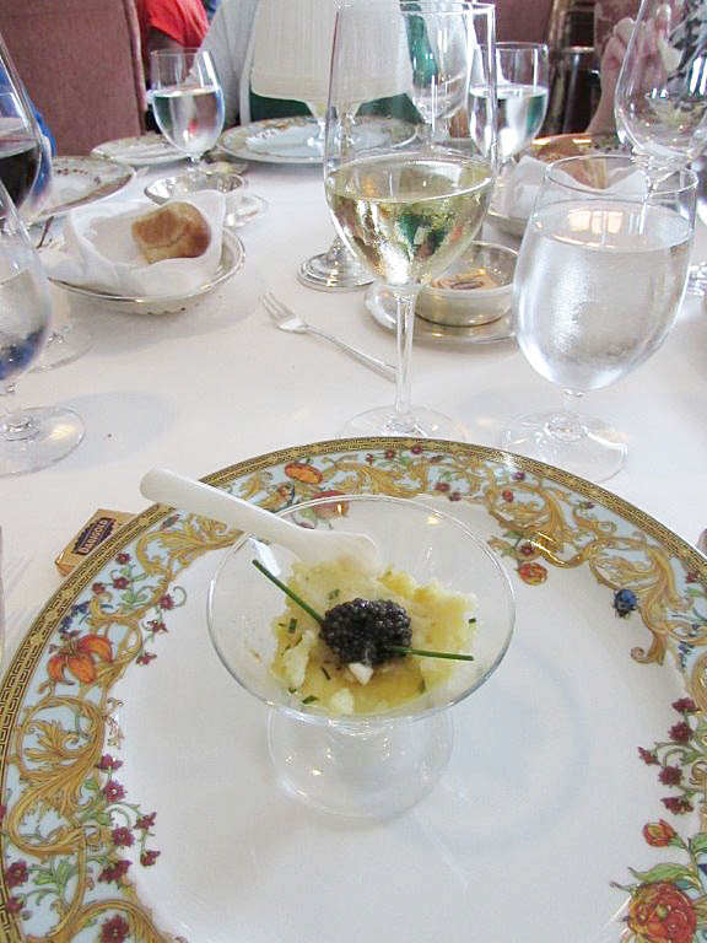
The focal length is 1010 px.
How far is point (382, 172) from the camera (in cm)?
44.1
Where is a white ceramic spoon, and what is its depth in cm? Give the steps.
Position in the image: (260, 522)
Edge pixels: (142, 480), (381, 564)
Size in the image = √((381 - 142)² + (564 - 480)²) = 253 px
Real size ≈ 8.8 cm
Distance = focal length · real size / size in the image = 1010 · 8.8 / 253 = 35.1 cm
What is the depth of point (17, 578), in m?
0.384
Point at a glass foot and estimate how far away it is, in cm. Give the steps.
Position in the image: (359, 763)
Edge pixels: (273, 760), (447, 763)
Size in the image = √((447 - 273)² + (763 - 760)²) = 174 px
Real size ≈ 5.5 cm
Distance = focal length · real size / size in the image = 1010 · 5.5 / 174 = 31.9 cm
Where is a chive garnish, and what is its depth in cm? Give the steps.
Position in the image: (320, 621)
Edge pixels: (252, 562), (470, 661)
Size in the image = √((470 - 252)² + (661 - 562)²) = 239 px
Real size ≈ 7.5 cm
Distance = focal length · real size / size in the image = 1010 · 7.5 / 239 = 31.7 cm
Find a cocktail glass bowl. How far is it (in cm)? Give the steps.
Position in the image: (387, 736)
Edge pixels: (330, 812), (392, 497)
Size in the image = √((392 - 330)² + (812 - 497)²) = 321 px
Real size ≈ 10.3 cm
Distance = focal length · real size / size in the image = 1010 · 10.3 / 321 = 32.4 cm
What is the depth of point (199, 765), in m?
0.316
